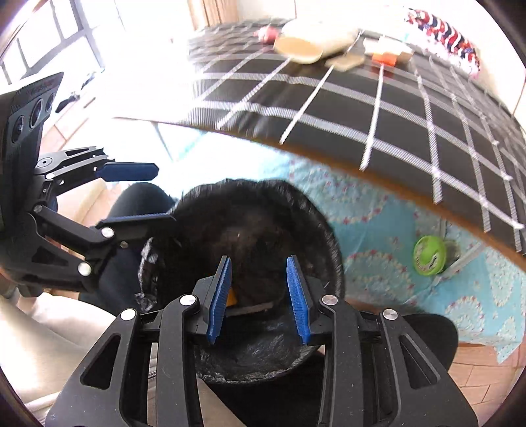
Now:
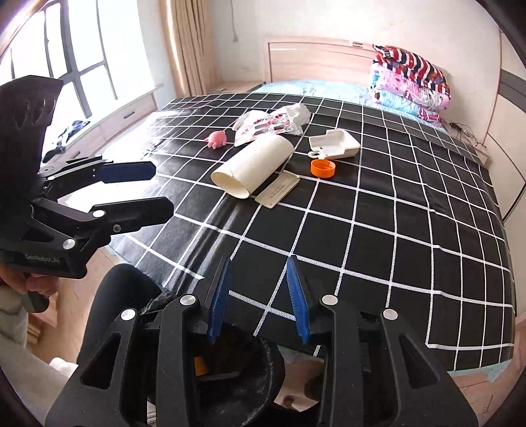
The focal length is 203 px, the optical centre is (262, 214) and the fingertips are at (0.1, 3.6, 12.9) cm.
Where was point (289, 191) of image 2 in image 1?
[357, 65]
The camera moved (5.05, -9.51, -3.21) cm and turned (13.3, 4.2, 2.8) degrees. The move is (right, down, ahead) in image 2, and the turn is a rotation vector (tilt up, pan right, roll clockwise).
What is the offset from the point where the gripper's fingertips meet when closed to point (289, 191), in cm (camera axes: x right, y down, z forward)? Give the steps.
Same point in image 1: (357, 65)
Lens distortion: too large to triangulate
Depth by eye ≈ 22.4 cm
Right of the camera = (x − centre x) × depth ÷ focal length = (289 − 262) × 22.4 ÷ 203 = 3.0 cm
Down from the camera = (y − centre y) × depth ÷ focal length = (191 − 214) × 22.4 ÷ 203 = -2.5 cm
From the fingertips = (right, down, depth) − fingertips = (3.0, -2.5, 22.4) − (0.1, 3.6, 12.9) = (2.9, -6.1, 9.5) cm
Would the fingertips close on that exact spot? no
